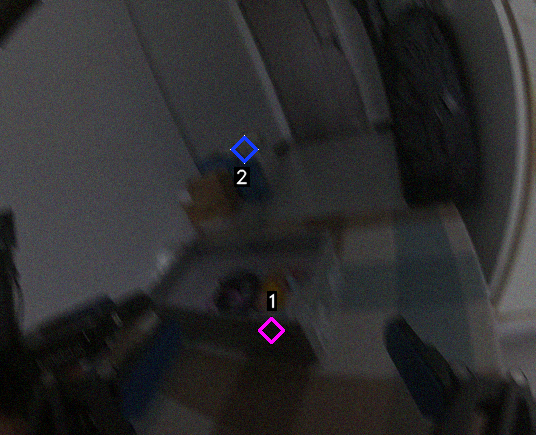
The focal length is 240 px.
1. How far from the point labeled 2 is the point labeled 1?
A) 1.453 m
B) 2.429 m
A) 1.453 m
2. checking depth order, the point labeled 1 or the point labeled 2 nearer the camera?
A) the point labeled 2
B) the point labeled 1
B) the point labeled 1
